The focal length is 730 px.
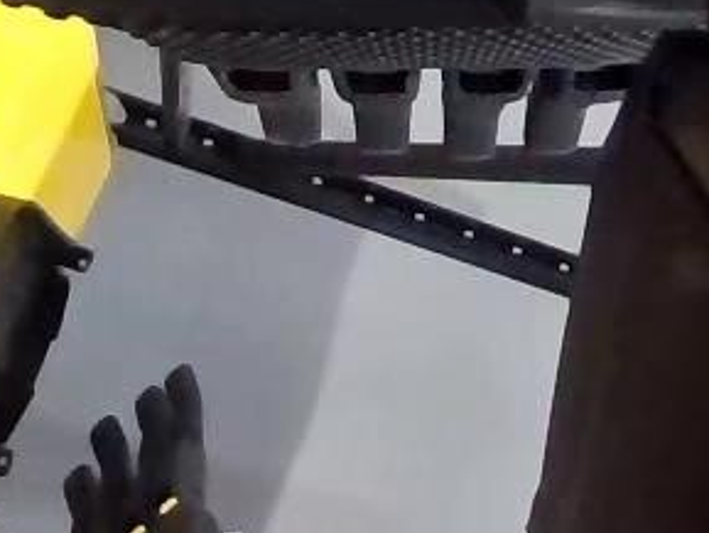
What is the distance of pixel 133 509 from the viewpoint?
0.347 m

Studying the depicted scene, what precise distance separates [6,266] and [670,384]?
1.072 ft

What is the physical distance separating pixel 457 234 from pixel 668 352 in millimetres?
664

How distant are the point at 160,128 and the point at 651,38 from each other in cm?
67.2

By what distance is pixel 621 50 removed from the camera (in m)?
0.070

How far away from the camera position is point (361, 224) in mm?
722

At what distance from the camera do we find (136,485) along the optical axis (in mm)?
363

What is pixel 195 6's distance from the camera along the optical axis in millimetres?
62

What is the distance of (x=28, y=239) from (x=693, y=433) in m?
0.337

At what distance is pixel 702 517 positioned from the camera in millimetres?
61

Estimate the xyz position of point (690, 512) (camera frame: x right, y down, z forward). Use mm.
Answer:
(29, 21, 62)

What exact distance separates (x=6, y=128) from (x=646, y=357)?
0.417 meters

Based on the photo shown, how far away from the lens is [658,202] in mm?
62

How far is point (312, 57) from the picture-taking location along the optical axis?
7.5cm

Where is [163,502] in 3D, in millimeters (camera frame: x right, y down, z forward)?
(-82, 102, 345)

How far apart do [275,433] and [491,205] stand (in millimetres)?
299

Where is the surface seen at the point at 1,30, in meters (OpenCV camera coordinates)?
(-0.167, -0.113, 0.365)

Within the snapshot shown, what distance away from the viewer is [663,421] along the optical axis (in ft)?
0.209
